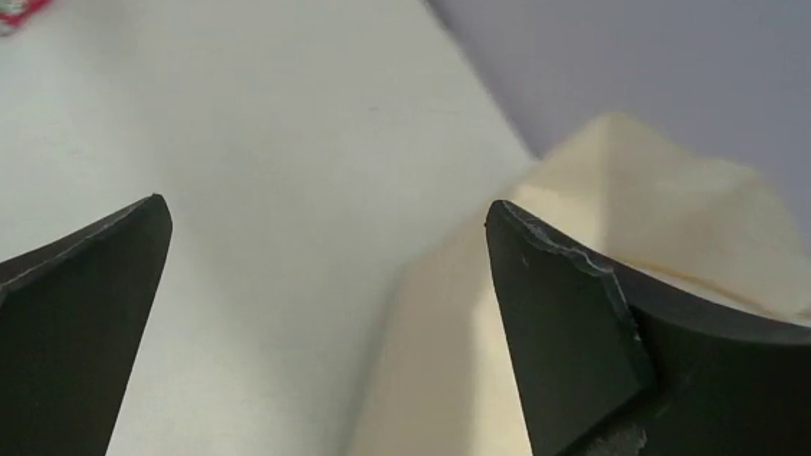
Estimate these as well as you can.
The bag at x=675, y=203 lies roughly 32.7 centimeters from the fingertips.
